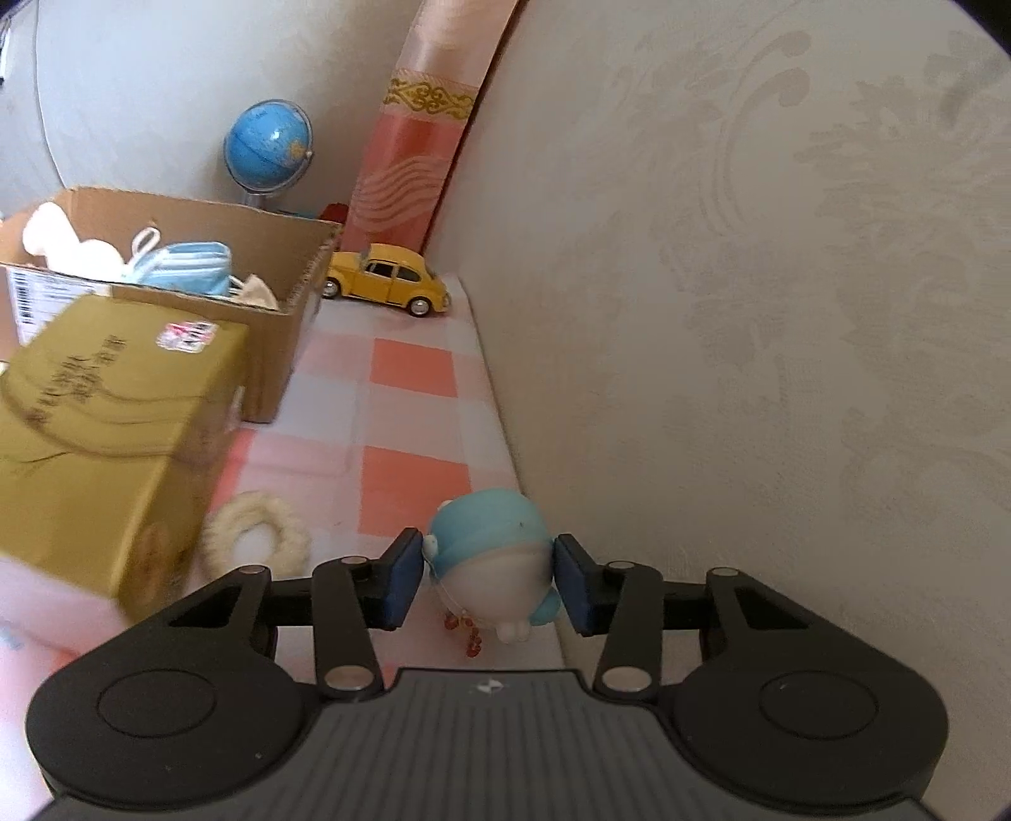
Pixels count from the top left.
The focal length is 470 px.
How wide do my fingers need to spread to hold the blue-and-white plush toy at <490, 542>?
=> Roughly 37 millimetres.
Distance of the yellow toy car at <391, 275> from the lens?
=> Roughly 344 millimetres.
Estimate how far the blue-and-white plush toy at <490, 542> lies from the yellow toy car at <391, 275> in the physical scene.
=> Roughly 272 millimetres.
